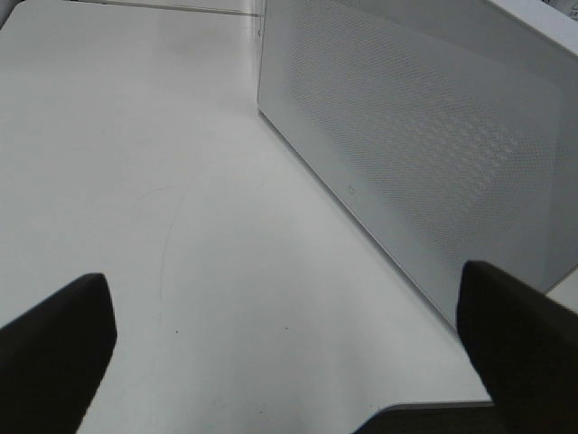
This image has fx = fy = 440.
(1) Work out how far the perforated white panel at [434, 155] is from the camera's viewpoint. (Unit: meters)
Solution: 0.324
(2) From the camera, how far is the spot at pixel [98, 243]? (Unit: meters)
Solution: 0.413
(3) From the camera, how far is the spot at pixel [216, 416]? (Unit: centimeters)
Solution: 33.2
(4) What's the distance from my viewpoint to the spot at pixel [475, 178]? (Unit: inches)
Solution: 11.8
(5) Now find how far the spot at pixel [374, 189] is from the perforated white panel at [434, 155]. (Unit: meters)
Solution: 0.088
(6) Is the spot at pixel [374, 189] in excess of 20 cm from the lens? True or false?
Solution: true
